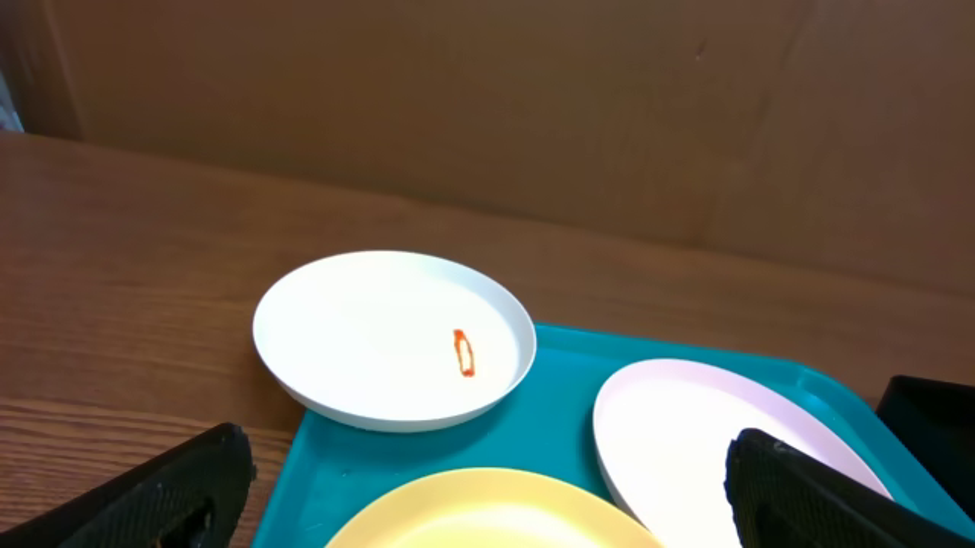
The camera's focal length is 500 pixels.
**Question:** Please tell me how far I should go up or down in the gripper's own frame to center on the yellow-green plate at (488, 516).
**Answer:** 5.9 inches down.

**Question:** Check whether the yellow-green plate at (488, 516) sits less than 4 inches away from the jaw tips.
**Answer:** No.

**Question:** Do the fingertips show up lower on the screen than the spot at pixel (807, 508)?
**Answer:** No.

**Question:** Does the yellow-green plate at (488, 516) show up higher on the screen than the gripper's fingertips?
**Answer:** No.

